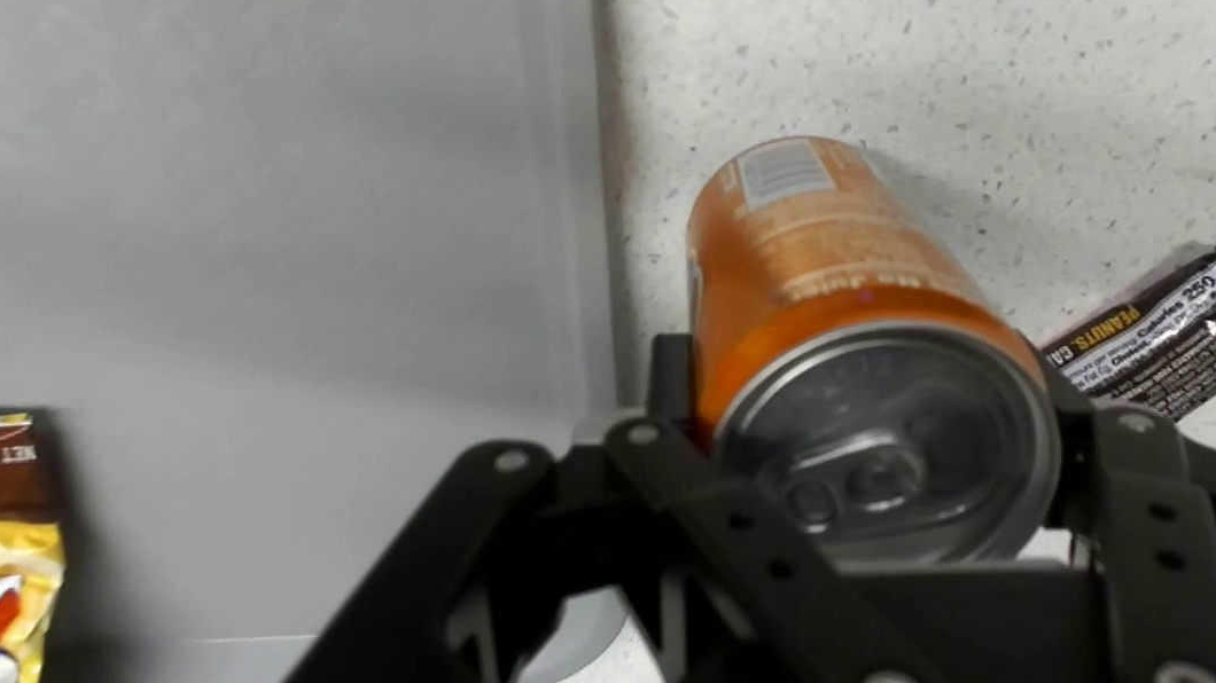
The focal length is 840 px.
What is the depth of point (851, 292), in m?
0.132
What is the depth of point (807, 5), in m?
0.205
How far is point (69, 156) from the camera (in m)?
0.213
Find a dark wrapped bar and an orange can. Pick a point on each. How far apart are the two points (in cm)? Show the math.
Dark wrapped bar: at (1169, 334), depth ≈ 23.1 cm
Orange can: at (825, 241), depth ≈ 15.0 cm
Gap across the image ≈ 11.1 cm
Depth gap = 23.1 − 15.0 = 8.1 cm
Distance = √(gap across the image² + depth gap²) = √(11.1² + 8.1²) = 13.7 cm
